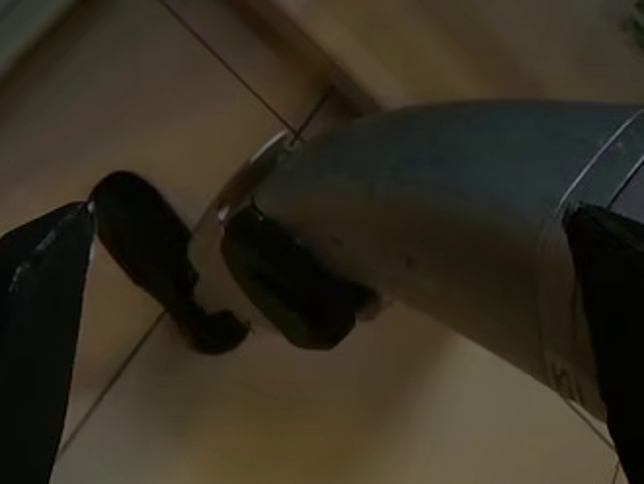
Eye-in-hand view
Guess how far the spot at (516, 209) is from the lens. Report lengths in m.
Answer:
about 0.245 m
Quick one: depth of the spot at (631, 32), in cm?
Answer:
about 53.4 cm
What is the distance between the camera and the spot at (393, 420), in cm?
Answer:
about 87.4 cm
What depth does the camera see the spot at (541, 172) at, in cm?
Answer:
about 24.5 cm
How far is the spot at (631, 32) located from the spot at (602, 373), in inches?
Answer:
about 19.3 in
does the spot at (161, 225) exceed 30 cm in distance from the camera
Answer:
yes
